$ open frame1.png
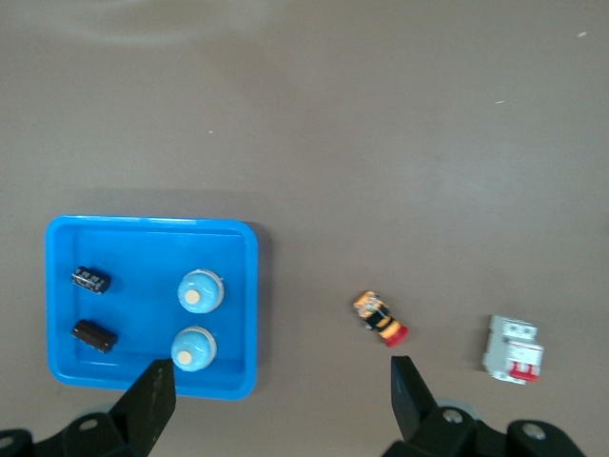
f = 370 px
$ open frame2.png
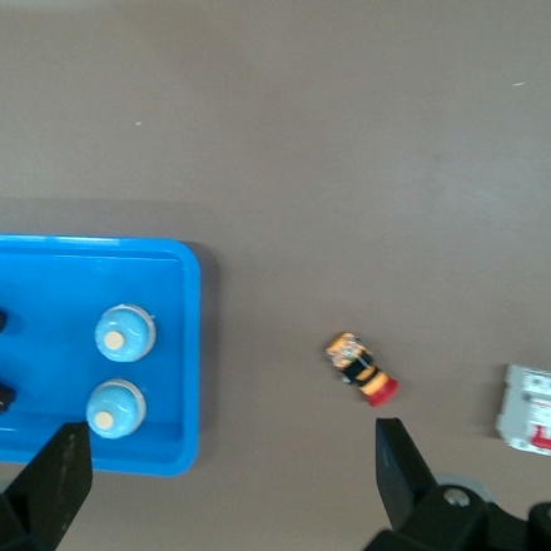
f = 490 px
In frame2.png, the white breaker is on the right.
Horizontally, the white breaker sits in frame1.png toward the right.
